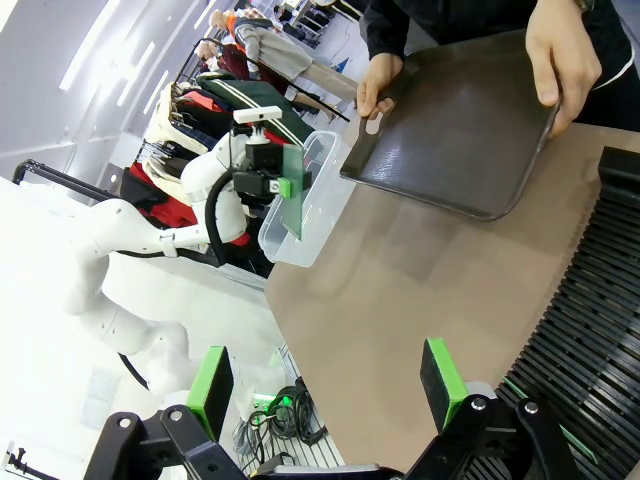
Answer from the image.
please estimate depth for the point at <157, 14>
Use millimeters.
3682 mm
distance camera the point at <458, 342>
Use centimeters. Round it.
43 cm
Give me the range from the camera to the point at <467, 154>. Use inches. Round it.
16 in
